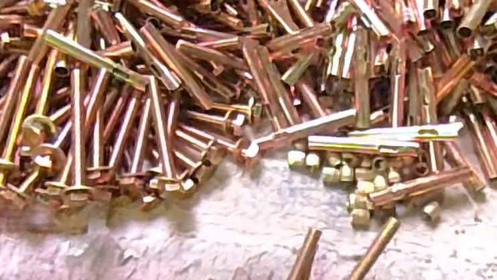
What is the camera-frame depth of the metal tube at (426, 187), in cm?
37.9
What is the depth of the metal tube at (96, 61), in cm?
38.6
